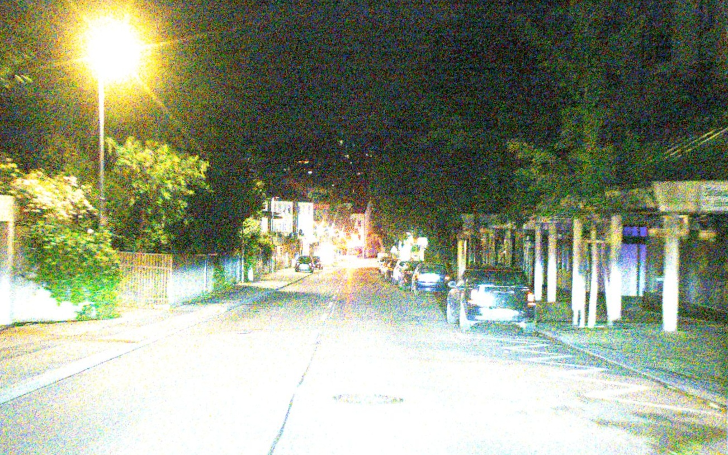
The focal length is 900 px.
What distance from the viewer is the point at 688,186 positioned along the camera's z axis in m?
18.3

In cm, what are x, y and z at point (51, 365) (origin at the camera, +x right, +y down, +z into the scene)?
(-423, 178, 1223)

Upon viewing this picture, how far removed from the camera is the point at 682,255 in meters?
23.4

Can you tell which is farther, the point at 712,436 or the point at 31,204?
the point at 31,204

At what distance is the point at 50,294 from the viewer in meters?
21.4

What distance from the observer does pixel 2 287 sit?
2109cm

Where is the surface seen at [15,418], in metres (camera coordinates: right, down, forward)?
(-3.43, 1.79, 8.88)

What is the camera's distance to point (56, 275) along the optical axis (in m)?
21.1

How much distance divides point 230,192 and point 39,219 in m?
15.5

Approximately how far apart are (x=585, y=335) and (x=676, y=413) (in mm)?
9175

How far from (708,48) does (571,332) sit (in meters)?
13.4

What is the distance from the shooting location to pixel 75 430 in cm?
809

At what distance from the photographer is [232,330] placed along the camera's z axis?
2006 cm

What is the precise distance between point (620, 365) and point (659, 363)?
2.03 ft

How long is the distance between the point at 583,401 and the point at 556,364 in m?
3.79

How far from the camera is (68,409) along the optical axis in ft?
30.8

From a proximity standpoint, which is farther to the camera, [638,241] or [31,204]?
[638,241]

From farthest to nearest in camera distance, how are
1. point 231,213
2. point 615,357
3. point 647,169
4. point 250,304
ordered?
1. point 231,213
2. point 250,304
3. point 647,169
4. point 615,357

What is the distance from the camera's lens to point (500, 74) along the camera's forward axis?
27.4 m

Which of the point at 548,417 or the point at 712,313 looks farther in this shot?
the point at 712,313

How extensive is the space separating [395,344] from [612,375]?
4.81m

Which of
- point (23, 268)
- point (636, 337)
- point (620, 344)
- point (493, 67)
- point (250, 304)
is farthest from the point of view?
point (250, 304)

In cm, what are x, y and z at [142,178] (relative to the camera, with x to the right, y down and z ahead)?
(-726, -152, 2970)
